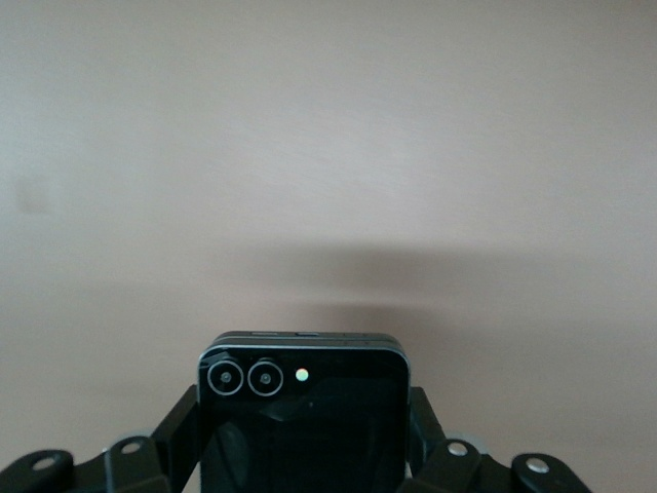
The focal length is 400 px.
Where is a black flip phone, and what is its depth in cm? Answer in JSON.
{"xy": [304, 410], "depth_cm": 13.0}
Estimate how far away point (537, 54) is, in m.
0.26
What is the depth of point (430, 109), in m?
0.27
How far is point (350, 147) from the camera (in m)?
0.28
